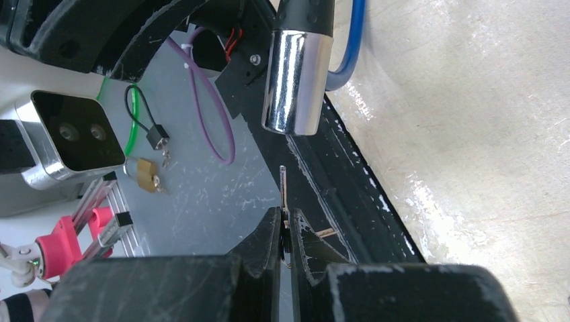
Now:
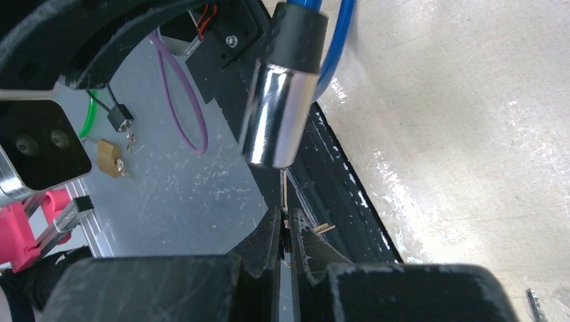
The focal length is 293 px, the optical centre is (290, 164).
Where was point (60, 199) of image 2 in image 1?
[104, 216]
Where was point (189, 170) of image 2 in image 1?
[218, 182]
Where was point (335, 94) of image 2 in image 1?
[352, 102]
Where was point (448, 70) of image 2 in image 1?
[462, 70]
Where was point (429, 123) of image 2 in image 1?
[447, 122]
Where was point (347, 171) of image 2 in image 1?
[367, 175]
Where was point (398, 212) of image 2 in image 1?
[421, 215]
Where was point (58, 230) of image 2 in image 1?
[101, 244]
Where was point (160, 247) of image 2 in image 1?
hidden
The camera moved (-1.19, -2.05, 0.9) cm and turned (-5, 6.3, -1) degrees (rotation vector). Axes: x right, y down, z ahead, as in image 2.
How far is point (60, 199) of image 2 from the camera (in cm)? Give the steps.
Match in image 1: (104, 216)
Lens distortion: small
Corrected for the turn = (104, 216) rotated by (5, -6.3, 1) degrees = (57, 189)
Parallax in y = 189 - 199 = -10 px
Pixels from centre = 189 - 164 = 25 px
Depth = (focal length * move down - pixels from centre * move ahead) / parallax = (293 * (-2.05) - 25 * 0.9) / (-10) = (-600.65 - 22.5) / (-10) = -623.15 / (-10) = 62.3 cm
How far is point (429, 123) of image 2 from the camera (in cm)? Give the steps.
Match in image 1: (447, 122)
Lens distortion: small
Corrected for the turn = (447, 122) rotated by (5, -6.3, 1) degrees = (411, 101)
Parallax in y = 101 - 123 = -22 px
Pixels from centre = 101 - 164 = -63 px
Depth = (focal length * move down - pixels from centre * move ahead) / parallax = (293 * (-2.05) - (-63) * 0.9) / (-22) = (-600.65 - (-56.7)) / (-22) = -543.95 / (-22) = 24.7 cm
